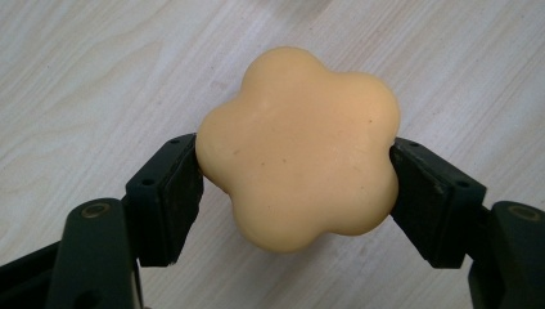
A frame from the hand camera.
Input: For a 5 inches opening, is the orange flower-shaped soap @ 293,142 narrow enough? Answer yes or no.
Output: yes
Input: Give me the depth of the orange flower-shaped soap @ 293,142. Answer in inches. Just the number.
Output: 3.2
